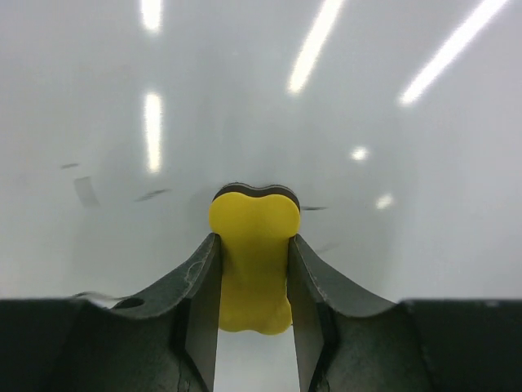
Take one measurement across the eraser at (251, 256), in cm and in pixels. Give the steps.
Real size ≈ 6.7 cm
Edges: (247, 329), (256, 188)
Size in the image = √((256 - 247)² + (329 - 188)²) = 141 px
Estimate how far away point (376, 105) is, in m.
0.13
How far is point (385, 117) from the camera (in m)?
0.13
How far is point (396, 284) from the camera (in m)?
0.15
